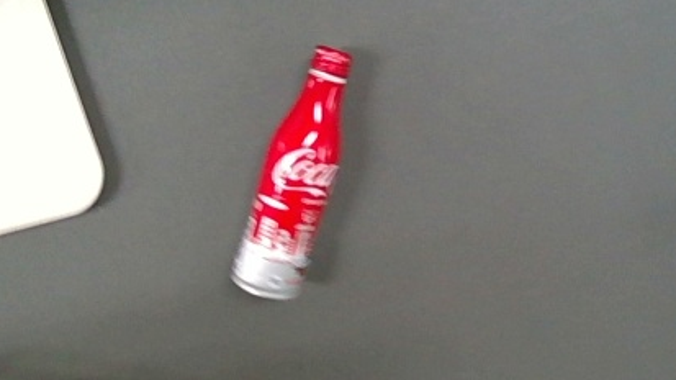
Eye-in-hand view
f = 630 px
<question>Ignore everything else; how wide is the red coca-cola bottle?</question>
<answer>4.9 centimeters, roughly.</answer>
